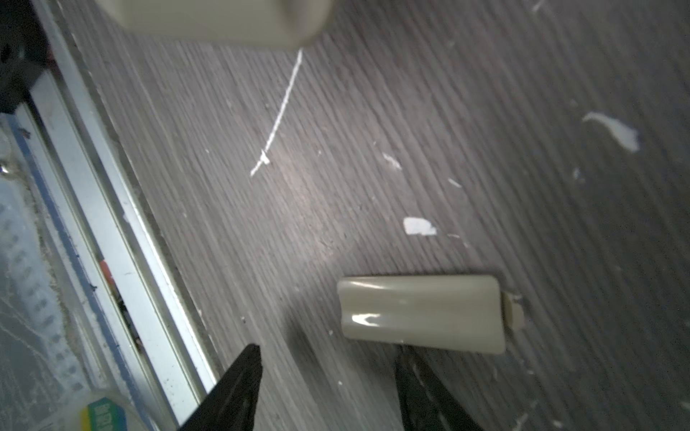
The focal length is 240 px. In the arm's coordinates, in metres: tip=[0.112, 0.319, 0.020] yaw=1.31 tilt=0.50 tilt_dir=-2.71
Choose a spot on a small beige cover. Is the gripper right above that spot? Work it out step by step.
Small beige cover: at (442, 311)
Where the gripper would land: (334, 341)
Error right in the image ≈ 0.041 m
Error up in the image ≈ 0.020 m
Image right, in the arm's axes = (cos(yaw), sin(yaw)) = (cos(1.31), sin(1.31)) = (0.258, 0.966)
Image up, in the arm's axes = (-sin(yaw), cos(yaw)) = (-0.966, 0.258)
Move = error right × image right + error up × image up = 0.041 × (0.258, 0.966) + 0.020 × (-0.966, 0.258) = (-0.009, 0.045) m
New position = tip + move = (0.112, 0.319) + (-0.009, 0.045) = (0.103, 0.364) m
Length of the move = √((-0.009)² + 0.045²) = 0.046 m
Lined up (within 0.02 m)? 0.046 ≥ 0.02, so no
